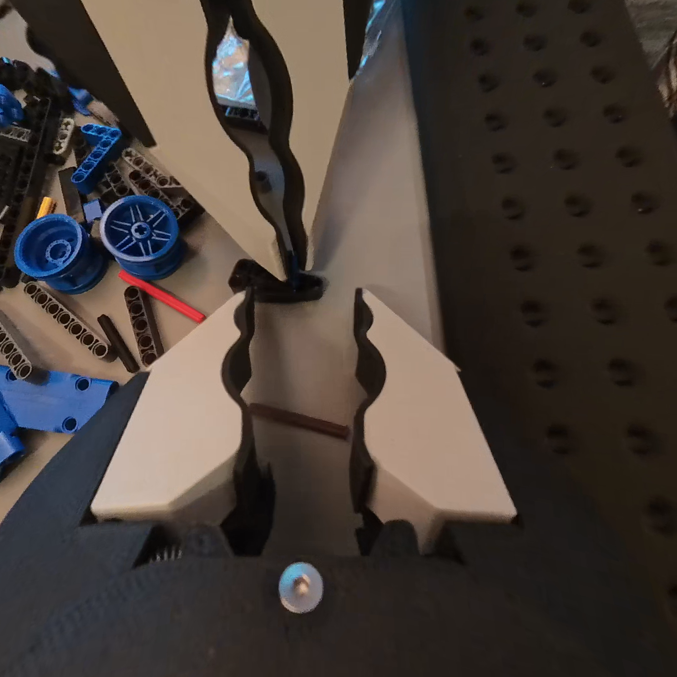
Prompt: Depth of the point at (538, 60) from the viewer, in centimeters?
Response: 16.9 centimeters

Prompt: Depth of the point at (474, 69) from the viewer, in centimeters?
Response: 16.9 centimeters

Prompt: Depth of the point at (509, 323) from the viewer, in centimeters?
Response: 13.7 centimeters

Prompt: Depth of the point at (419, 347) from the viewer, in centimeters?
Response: 10.4 centimeters

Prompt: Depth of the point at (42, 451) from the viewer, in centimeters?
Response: 14.1 centimeters

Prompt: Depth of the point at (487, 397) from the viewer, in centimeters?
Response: 8.9 centimeters

